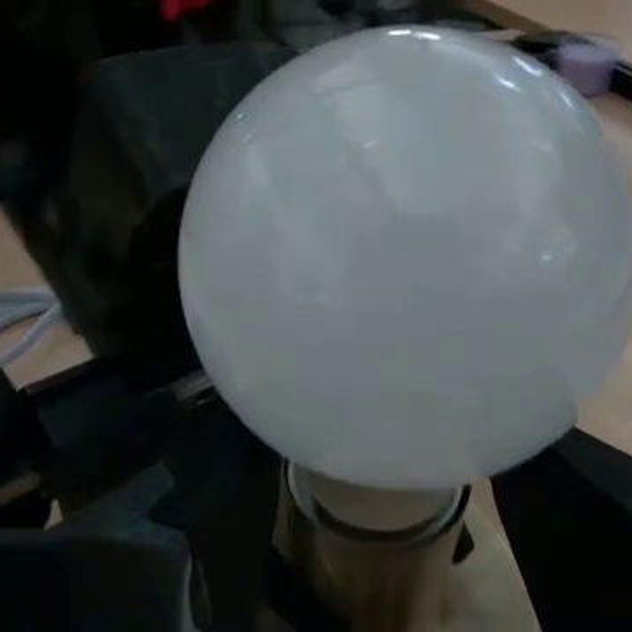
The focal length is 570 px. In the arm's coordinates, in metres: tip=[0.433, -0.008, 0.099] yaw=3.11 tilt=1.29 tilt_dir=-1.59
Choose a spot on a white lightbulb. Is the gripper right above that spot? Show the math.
White lightbulb: pixel (411, 248)
Where the gripper would land: (383, 416)
Gap right in the picture ≈ 0.002 m
Gap up in the picture ≈ -0.020 m, after correcting for the viewing angle (in raw pixels, the point is above the landing spot)
Picture right, in the arm's axes = (cos(yaw), sin(yaw)) = (cos(3.11), sin(3.11)) = (-1.000, 0.032)
Picture up, in the arm's axes = (-sin(yaw), cos(yaw)) = (-0.032, -1.000)
Move = gap right × picture right + gap up × picture up = 0.002 × (-1.000, 0.032) + (-0.020) × (-0.032, -1.000) = (-0.001, 0.020) m
Target = tip + move = (0.433, -0.008) + (-0.001, 0.020) = (0.432, 0.012) m
Distance to move = √((-0.001)² + 0.020²) = 0.02002 m
Lined up (within 0.02 m)? 0.02002 ≥ 0.02, so no
